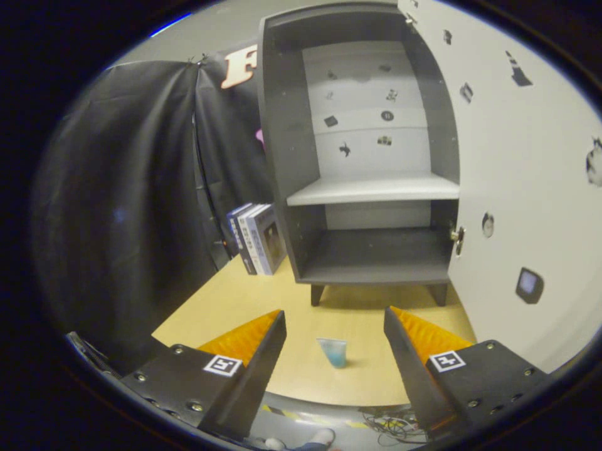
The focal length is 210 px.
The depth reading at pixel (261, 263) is 72.2 centimetres.
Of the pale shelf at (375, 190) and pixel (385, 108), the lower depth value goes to the pale shelf at (375, 190).
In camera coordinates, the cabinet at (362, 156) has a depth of 58.1 centimetres.
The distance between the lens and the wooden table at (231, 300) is 61.8 centimetres.
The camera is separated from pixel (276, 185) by 38.7 centimetres.
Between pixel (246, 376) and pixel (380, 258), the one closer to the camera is pixel (246, 376).
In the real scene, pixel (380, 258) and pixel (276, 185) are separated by 31.4 centimetres, point to point.
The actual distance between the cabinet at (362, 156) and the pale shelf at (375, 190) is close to 28.1 centimetres.
